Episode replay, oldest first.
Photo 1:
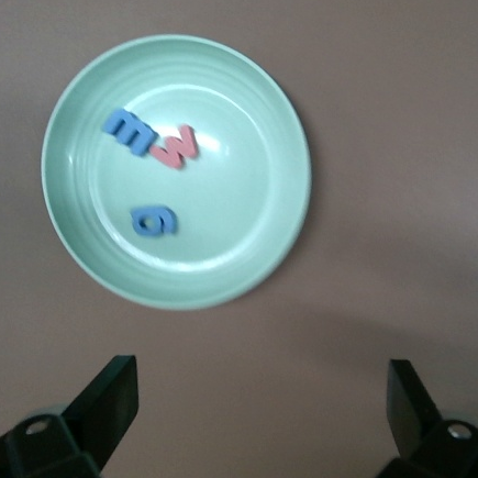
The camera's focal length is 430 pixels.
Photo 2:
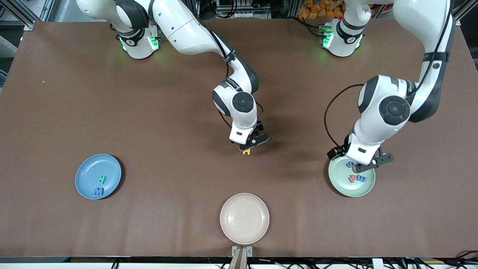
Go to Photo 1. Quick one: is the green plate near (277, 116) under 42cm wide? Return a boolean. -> true
